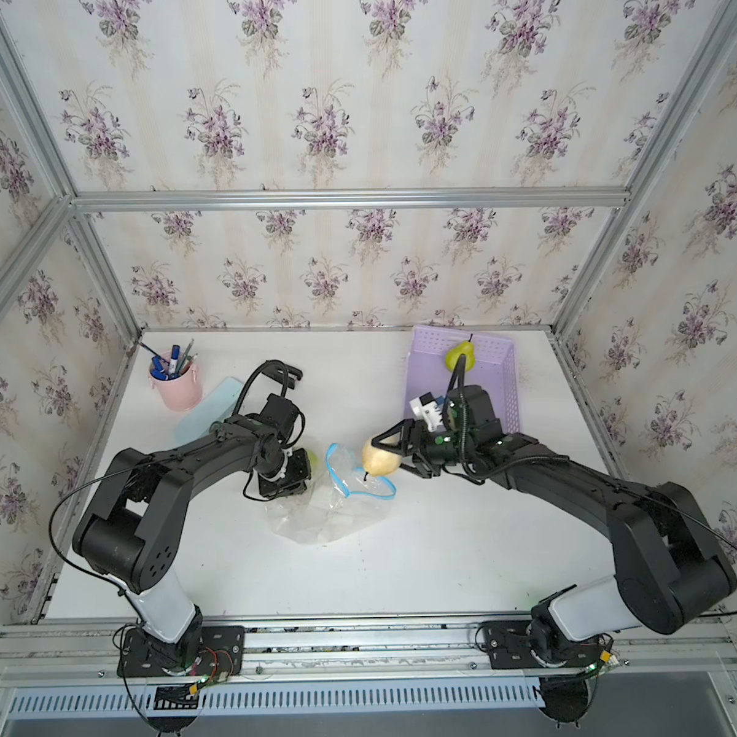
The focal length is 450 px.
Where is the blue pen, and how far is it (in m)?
(175, 349), 1.017 m
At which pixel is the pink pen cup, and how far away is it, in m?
(182, 392), 1.028 m
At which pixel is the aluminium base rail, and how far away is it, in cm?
(678, 666), 74.2 cm
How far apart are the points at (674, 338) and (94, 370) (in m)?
1.279
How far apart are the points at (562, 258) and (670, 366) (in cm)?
35.5
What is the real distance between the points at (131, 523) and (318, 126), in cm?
78.4
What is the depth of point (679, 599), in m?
0.435
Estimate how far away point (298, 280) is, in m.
1.156
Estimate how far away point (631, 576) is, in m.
0.463
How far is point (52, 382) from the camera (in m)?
0.933
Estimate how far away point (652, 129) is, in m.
0.883
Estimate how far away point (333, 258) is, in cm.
111.6
